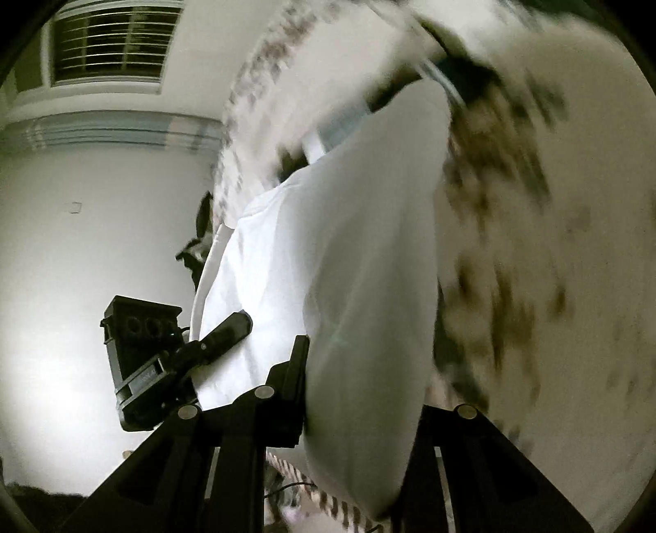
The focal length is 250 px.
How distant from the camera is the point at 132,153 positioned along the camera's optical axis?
1353 mm

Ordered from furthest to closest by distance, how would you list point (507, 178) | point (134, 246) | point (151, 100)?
point (134, 246)
point (151, 100)
point (507, 178)

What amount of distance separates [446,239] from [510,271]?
0.257 feet

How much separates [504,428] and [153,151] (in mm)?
2300

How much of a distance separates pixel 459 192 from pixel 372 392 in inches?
9.25

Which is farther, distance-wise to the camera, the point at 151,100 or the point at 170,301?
the point at 170,301

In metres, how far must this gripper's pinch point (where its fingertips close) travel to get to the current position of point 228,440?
0.080

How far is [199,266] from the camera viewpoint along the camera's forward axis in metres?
1.693

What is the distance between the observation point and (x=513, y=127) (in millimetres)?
159

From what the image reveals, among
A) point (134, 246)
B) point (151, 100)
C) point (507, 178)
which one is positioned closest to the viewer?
point (507, 178)

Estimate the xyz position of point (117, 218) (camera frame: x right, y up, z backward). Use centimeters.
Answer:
(-152.1, 45.5, -138.6)

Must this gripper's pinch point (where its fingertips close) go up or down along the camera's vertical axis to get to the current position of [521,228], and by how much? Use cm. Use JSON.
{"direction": "up", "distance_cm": 8.3}

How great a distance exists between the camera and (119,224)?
140.6cm

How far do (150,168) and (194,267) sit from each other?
89.2 centimetres

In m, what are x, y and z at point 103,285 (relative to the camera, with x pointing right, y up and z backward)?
(-1.592, -0.043, -1.337)

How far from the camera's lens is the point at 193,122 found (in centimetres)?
136.5

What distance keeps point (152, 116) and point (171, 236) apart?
3.130 ft

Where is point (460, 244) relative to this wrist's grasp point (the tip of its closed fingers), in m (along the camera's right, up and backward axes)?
(0.140, 0.072, -0.097)

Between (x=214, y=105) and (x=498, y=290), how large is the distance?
1878mm

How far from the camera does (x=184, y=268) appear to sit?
1.778 m

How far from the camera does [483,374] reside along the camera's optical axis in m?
0.198

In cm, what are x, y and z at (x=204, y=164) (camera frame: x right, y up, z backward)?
(-96.3, 95.1, -177.4)

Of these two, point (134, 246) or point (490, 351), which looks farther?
point (134, 246)

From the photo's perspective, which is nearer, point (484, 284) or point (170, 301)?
point (484, 284)

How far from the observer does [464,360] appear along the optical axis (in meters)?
0.218

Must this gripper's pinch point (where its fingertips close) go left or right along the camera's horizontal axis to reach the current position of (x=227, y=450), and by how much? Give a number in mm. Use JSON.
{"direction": "left", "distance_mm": 25}

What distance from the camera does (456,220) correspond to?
229 millimetres
